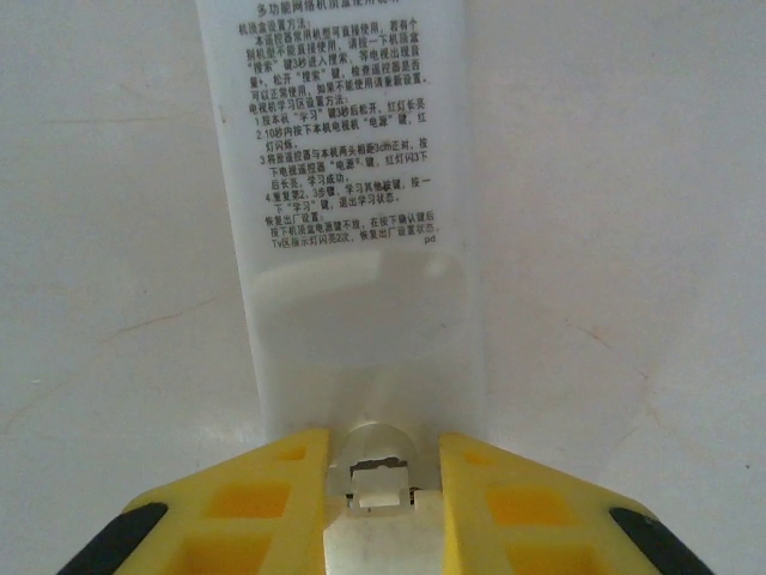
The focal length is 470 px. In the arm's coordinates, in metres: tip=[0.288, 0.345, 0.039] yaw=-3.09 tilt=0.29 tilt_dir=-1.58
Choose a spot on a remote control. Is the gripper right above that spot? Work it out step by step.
Remote control: at (347, 180)
Spot straight below the gripper: (387, 455)
Offset right in the image ~ -0.007 m
Offset up in the image ~ 0.054 m
Image right, in the arm's axes = (cos(yaw), sin(yaw)) = (cos(-3.09), sin(-3.09)) = (-0.999, -0.052)
Image up, in the arm's axes = (-sin(yaw), cos(yaw)) = (0.052, -0.999)
Move = offset right * image right + offset up * image up = -0.007 * (-0.999, -0.052) + 0.054 * (0.052, -0.999) = (0.010, -0.054) m
Target = tip + move = (0.288, 0.345) + (0.010, -0.054) = (0.298, 0.291) m
Distance to move = sqrt(0.010**2 + (-0.054)**2) = 0.055 m
Lined up (within 0.02 m)? 0.055 >= 0.02, so no
